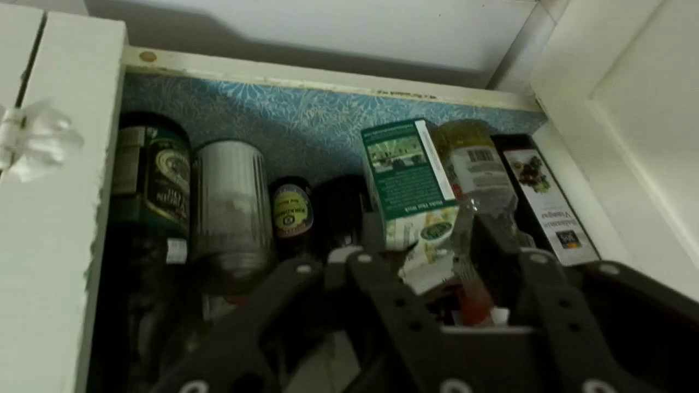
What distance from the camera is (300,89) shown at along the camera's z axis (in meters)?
0.35

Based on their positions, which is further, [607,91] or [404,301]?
[607,91]

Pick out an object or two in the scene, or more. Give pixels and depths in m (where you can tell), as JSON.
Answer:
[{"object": "balsamic vinegar package", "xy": [551, 207], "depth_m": 0.413}, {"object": "small soy sauce bottle", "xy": [292, 212], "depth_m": 0.424}, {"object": "ribbed jar", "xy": [232, 201], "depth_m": 0.352}, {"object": "dark green bottle", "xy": [163, 174], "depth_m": 0.305}, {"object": "clear plastic bottle", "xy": [480, 170]}, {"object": "green tea box", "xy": [410, 170], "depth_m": 0.376}]

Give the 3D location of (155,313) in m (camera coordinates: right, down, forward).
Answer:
(-0.128, 0.075, 0.261)

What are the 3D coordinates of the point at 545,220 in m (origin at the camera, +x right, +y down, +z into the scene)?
(0.193, 0.023, 0.401)

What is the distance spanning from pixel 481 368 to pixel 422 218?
10.95 inches

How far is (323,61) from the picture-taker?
17.57 inches

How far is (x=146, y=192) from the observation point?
0.945 ft

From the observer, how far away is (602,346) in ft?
0.26

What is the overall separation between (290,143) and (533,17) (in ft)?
1.01

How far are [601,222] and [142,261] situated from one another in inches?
15.75

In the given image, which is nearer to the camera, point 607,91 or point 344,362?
point 607,91

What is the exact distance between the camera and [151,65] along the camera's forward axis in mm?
301

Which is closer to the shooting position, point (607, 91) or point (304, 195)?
point (607, 91)

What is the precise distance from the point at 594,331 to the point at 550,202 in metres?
0.36

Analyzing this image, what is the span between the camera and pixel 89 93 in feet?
0.80

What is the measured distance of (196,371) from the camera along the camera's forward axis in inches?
3.20

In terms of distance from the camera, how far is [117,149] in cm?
30.4
